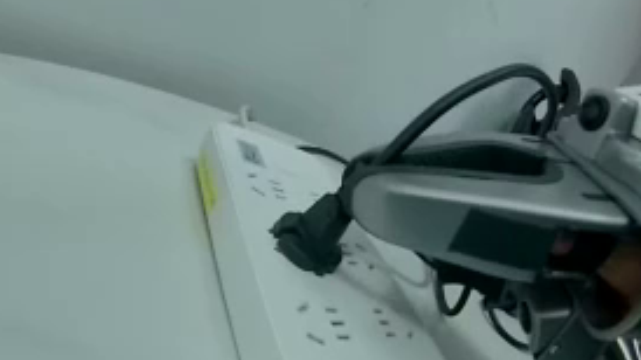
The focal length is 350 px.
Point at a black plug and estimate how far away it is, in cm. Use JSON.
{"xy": [312, 234], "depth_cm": 14.7}
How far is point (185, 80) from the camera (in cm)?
31.9
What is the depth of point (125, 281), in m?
0.132
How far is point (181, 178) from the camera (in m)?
0.207
